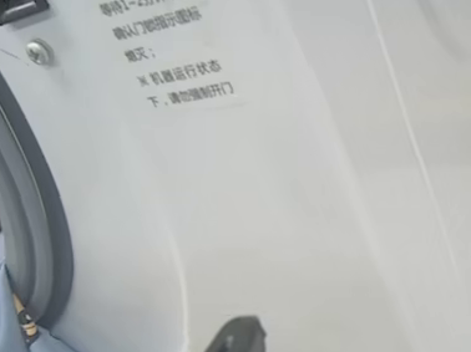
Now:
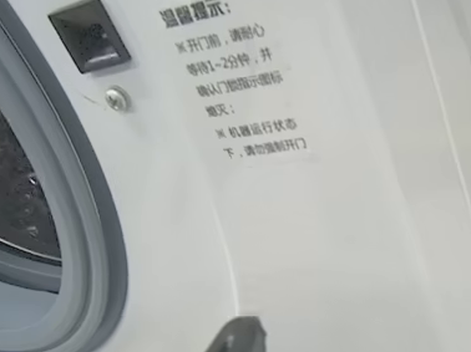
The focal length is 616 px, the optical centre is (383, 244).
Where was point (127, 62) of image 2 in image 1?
[46, 11]
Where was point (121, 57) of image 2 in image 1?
[39, 6]
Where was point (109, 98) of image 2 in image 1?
[30, 52]
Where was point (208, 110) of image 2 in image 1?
[127, 54]
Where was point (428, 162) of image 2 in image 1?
[368, 109]
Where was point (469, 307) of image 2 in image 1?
[421, 265]
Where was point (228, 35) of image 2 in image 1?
out of view
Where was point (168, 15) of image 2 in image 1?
out of view
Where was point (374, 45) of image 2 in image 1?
out of view
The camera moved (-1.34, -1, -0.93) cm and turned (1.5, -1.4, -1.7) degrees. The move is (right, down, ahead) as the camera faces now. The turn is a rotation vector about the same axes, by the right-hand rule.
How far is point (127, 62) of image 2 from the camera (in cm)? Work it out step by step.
In image 1: (46, 11)
Lens distortion: small
With the camera's turn undone = (46, 11) rotated by (-1.5, 1.4, 1.7) degrees = (75, 23)
Shift in x = 75 - 127 = -52 px
Pixels from centre = 75 - 383 = -308 px
Depth = (focal length * move right - pixels from centre * move ahead) / shift = (616 * (-1.34) - (-308) * (-0.93)) / (-52) = (-825.44 - 286.44) / (-52) = -1111.88 / (-52) = 21.4 cm
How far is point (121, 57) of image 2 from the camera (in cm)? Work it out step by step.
In image 1: (39, 6)
Lens distortion: small
With the camera's turn undone = (39, 6) rotated by (-1.5, 1.4, 1.7) degrees = (68, 18)
Shift in x = 68 - 121 = -53 px
Pixels from centre = 68 - 383 = -315 px
Depth = (focal length * move right - pixels from centre * move ahead) / shift = (616 * (-1.34) - (-315) * (-0.93)) / (-53) = (-825.44 - 292.95) / (-53) = -1118.39 / (-53) = 21.1 cm
